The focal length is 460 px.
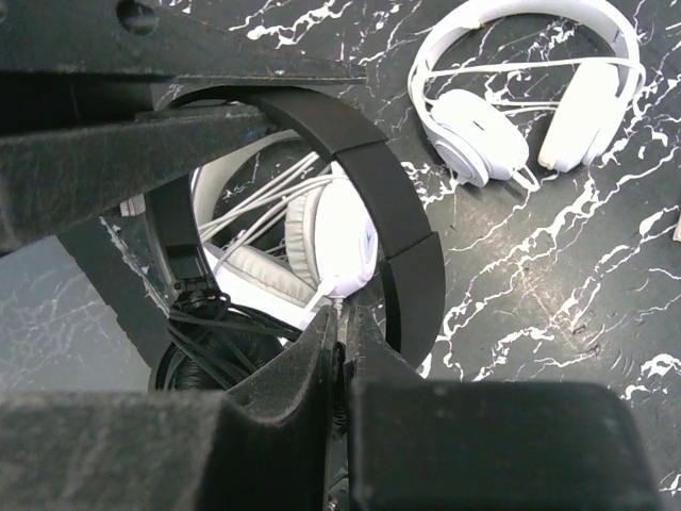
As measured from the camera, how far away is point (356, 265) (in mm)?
373

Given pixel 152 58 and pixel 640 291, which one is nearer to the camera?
pixel 152 58

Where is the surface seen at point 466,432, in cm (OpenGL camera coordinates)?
(0.9, -1.2, -3.1)

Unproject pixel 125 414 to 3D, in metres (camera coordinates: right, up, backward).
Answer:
(-0.015, -0.011, -0.033)

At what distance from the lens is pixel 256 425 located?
0.044 m

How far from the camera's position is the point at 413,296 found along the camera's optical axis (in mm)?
134

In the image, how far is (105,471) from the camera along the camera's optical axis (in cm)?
3.1

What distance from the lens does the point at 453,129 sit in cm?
37.0

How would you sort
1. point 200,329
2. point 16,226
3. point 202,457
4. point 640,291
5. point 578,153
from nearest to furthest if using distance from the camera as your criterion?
point 202,457 < point 16,226 < point 200,329 < point 578,153 < point 640,291

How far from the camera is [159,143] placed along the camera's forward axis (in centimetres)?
12.4

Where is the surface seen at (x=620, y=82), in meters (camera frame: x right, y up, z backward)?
(0.225, 0.139, -0.355)

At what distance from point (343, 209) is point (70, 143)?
273 millimetres

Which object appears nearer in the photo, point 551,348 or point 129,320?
point 551,348

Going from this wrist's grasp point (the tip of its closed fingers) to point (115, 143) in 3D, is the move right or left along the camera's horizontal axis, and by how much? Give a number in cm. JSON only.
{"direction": "left", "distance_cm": 5.5}

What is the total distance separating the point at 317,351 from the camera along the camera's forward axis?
0.100m

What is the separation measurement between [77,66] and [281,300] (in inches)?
10.88

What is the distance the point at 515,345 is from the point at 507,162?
0.167 meters

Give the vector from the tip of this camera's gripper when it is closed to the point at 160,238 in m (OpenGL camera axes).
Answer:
(-0.091, 0.027, -0.087)

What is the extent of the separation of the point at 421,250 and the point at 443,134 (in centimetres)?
26.5

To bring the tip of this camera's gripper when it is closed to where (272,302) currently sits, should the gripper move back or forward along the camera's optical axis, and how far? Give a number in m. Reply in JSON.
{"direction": "forward", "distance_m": 0.218}

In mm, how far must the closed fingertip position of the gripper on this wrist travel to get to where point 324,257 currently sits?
213

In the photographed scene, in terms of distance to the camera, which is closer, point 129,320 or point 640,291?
point 640,291

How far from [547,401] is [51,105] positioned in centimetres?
12.7

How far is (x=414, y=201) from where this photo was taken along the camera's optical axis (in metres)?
0.135

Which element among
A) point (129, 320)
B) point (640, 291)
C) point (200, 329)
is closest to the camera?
point (200, 329)

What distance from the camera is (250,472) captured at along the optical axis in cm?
4.7

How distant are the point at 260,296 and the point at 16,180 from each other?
0.911ft
